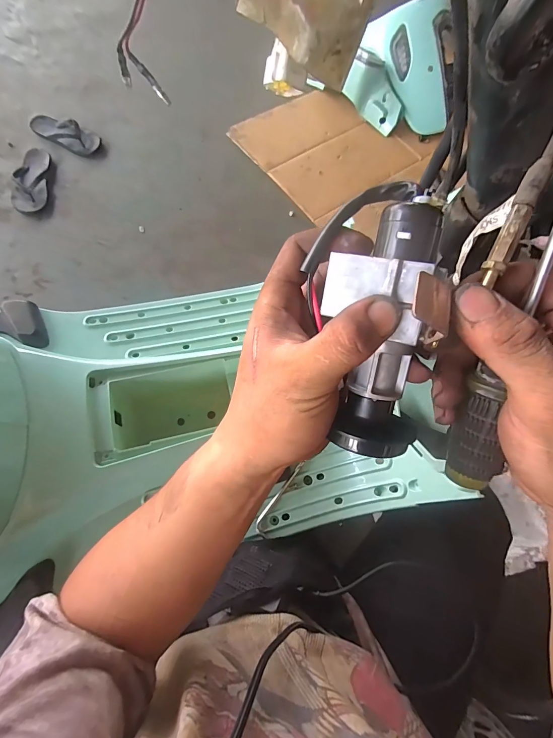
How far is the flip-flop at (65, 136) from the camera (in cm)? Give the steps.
Edge pixels: (33, 116), (99, 150)
Physical size ~ 25.7 cm
Apparent size = sqrt((99 - 33)**2 + (150 - 116)**2) = 74 px
Focal length ~ 350 px
Distance = focal length * physical size / apparent size = 350 * 25.7 / 74 = 121.6 cm
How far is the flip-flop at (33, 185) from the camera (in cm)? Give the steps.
Edge pixels: (34, 148), (28, 214)
Physical size ~ 21.8 cm
Apparent size = sqrt((34 - 28)**2 + (214 - 148)**2) = 66 px
Distance = focal length * physical size / apparent size = 350 * 21.8 / 66 = 115.6 cm
